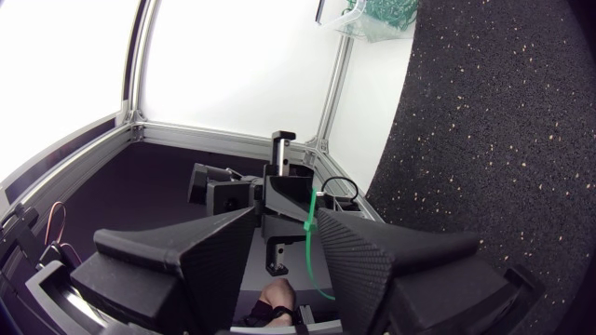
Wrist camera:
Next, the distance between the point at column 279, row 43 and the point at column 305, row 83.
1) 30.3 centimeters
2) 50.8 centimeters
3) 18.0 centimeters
3
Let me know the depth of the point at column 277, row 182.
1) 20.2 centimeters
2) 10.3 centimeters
1
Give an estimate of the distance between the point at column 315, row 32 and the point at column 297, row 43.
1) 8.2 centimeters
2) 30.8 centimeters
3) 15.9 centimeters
1
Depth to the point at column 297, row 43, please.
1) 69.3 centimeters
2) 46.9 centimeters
1
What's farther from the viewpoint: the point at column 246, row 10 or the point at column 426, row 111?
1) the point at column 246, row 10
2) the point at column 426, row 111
1
